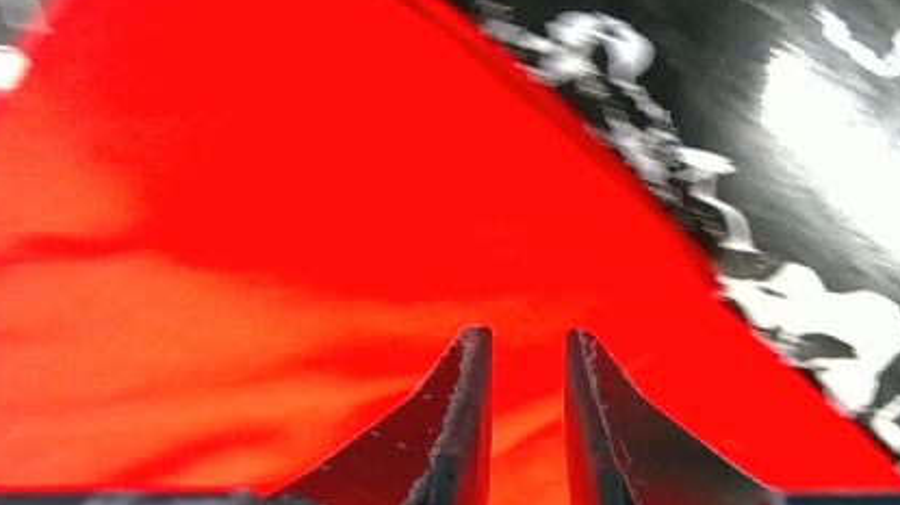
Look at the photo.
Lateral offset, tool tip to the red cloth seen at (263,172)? Left 5.9 centimeters.
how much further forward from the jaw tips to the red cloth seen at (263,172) 5.3 centimeters.
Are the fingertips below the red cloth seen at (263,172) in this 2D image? Yes.
